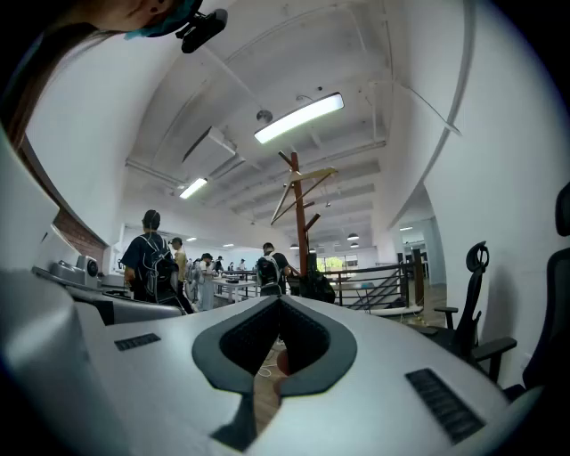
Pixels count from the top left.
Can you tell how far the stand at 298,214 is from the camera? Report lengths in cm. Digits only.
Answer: 51.8
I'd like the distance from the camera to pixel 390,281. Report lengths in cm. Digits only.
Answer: 270.8
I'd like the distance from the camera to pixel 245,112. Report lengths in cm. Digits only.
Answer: 153.5
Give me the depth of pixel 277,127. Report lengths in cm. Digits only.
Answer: 145.2
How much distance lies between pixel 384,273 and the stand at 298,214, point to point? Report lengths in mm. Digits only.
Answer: 3352
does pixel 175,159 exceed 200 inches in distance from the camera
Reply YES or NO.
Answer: NO
